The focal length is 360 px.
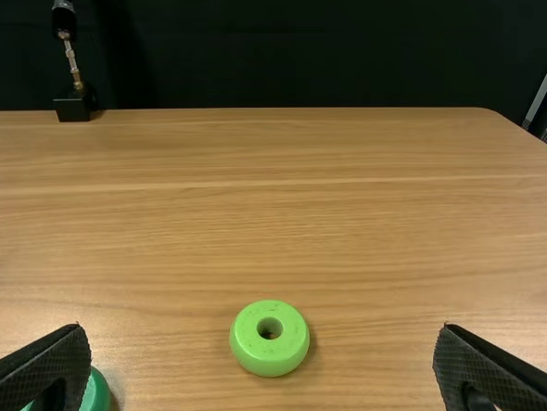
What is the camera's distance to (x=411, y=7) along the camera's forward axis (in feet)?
2.189

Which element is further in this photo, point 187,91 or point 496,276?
point 187,91

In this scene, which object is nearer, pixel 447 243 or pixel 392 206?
pixel 447 243

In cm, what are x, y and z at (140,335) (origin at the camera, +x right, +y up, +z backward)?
(-9.5, -9.3, -25.1)

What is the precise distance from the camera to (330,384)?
9.06 inches

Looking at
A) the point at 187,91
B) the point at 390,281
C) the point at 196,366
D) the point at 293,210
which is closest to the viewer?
the point at 196,366

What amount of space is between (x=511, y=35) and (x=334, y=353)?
0.762 metres

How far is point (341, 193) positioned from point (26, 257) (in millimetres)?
319

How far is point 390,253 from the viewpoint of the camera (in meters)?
0.333

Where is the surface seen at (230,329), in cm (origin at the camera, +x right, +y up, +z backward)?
(-3.1, -9.1, -25.9)

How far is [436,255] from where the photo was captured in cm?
33.4

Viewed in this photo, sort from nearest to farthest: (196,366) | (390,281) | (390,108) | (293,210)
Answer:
(196,366)
(390,281)
(293,210)
(390,108)

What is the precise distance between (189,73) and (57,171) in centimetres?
35.6

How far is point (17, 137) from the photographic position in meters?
0.489

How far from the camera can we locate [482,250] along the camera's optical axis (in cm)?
34.3

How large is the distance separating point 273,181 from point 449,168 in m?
0.230

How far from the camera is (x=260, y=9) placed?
643mm

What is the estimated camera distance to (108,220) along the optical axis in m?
0.353

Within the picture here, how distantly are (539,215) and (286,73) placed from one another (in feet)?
1.608

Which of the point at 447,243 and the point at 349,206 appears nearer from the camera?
the point at 447,243

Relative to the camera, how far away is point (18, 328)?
249mm

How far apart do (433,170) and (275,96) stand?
37.9 centimetres

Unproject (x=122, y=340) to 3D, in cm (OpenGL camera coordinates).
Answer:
(-10.6, -9.6, -24.6)
